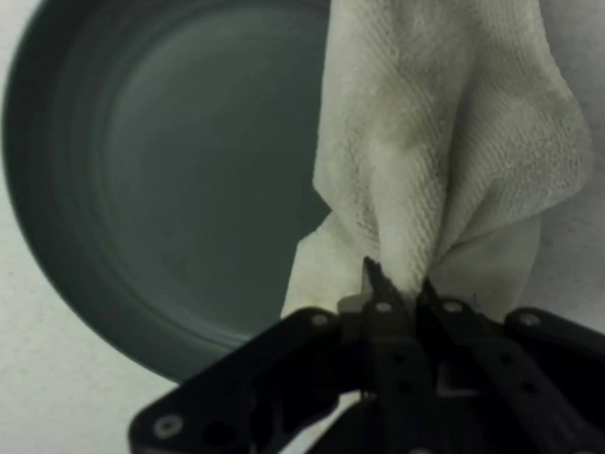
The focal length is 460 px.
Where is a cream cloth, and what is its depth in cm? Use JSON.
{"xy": [395, 133], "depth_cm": 15.3}
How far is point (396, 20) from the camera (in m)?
0.15
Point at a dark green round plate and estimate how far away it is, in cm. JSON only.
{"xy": [195, 169], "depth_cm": 25.0}
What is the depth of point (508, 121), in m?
0.15
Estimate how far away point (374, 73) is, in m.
0.15
